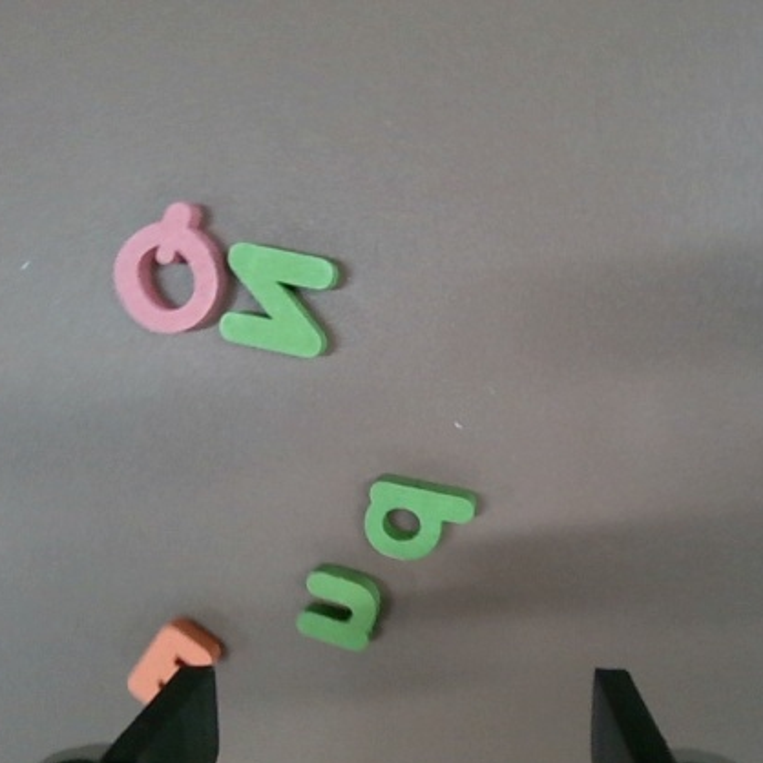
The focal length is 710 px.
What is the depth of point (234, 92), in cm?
20.5
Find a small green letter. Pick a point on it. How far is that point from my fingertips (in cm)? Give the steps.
Where the fingertips would meet: pixel (403, 713), depth ≈ 16.4 cm
Small green letter: pixel (435, 502), depth ≈ 21.6 cm
Forward = object depth - fingertip depth = 21.6 - 16.4 = 5.2 cm
Right of the fingertips ≈ 0.7 cm
Down from the fingertips ≈ -4.5 cm
Total distance = √(forward² + right² + down²) = √(5.2² + 0.7² + (-4.5)²) = 6.9 cm
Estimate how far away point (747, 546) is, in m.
0.218
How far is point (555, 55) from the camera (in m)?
0.194
